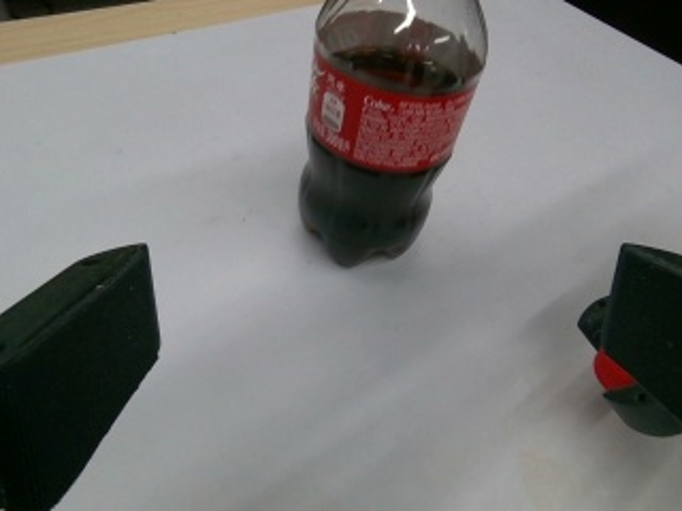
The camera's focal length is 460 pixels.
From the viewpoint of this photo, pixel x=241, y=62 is 32.2 centimeters away.
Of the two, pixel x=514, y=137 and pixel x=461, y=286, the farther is pixel x=514, y=137.
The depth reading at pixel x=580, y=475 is 17.6 centimeters.
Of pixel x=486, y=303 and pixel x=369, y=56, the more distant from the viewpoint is pixel x=486, y=303.
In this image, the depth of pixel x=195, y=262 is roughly 21.3 centimeters.
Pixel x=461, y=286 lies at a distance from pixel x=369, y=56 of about 12.1 centimeters.
